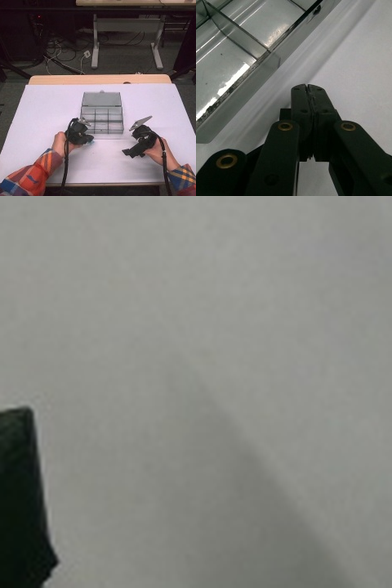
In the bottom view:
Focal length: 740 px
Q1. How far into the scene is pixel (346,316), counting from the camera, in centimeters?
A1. Approx. 13.3 centimeters.

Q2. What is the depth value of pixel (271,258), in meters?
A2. Approx. 0.140 meters.

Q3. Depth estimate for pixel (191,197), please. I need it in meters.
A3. Approx. 0.148 meters.

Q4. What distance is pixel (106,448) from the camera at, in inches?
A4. Approx. 5.5 inches.

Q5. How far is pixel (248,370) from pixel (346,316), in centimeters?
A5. Approx. 2.1 centimeters.

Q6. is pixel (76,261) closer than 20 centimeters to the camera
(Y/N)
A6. Y.

